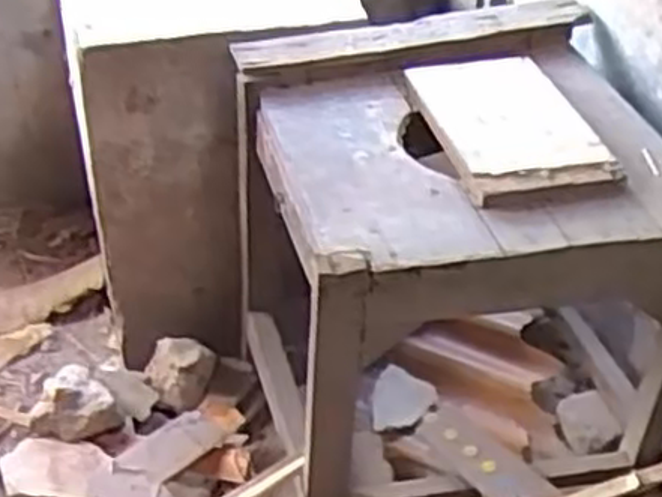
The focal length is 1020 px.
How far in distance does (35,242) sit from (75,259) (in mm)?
78

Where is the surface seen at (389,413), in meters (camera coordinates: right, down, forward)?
(0.075, 0.213, 1.327)

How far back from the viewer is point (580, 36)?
1.245m

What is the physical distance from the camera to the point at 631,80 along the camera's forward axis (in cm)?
120.0

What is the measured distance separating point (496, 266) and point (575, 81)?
34.6 centimetres

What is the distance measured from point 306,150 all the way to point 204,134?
210 millimetres

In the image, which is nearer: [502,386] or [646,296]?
[646,296]

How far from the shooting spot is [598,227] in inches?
38.38

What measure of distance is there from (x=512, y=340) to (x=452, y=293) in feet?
1.485

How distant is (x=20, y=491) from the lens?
121.0 cm

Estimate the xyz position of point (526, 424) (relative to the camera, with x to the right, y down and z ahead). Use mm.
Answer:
(255, 230, 1352)

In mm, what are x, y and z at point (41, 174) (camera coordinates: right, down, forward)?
(-460, -117, 1603)

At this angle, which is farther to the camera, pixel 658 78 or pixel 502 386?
pixel 502 386

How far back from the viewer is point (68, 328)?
1.442 metres

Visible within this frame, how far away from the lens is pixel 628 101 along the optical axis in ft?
3.937

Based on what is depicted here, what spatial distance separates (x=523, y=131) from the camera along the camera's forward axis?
1.077 m

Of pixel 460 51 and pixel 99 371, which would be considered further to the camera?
pixel 99 371

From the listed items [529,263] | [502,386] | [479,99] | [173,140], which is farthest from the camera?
[502,386]

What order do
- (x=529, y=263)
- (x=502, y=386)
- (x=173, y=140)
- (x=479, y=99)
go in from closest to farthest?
(x=529, y=263)
(x=479, y=99)
(x=173, y=140)
(x=502, y=386)

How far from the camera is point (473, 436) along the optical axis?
1.247 m

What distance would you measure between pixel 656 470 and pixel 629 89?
0.439 meters

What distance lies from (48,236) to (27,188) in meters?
0.092

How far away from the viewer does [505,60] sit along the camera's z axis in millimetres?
1195
